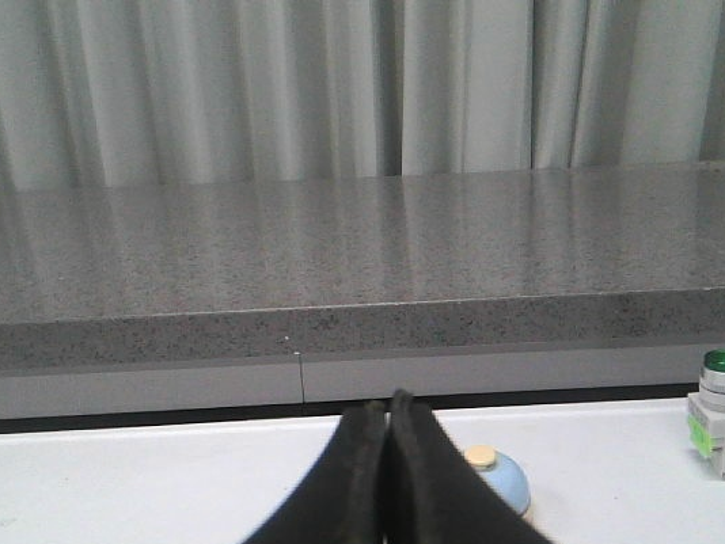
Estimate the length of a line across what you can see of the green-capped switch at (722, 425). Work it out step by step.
True size ~ 8.4 cm
Edge pixels: (722, 350), (722, 476)
Apparent size = 476 - 350 = 126 px
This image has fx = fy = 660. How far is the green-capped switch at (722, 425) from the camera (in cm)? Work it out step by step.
Distance from the camera = focal length * true size / apparent size = 660 * 8.4 / 126 = 44.0 cm
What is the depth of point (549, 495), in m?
0.435
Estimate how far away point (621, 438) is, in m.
0.496
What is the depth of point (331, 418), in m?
0.545
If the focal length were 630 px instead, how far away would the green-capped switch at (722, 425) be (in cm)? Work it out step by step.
Distance from the camera = focal length * true size / apparent size = 630 * 8.4 / 126 = 42.0 cm
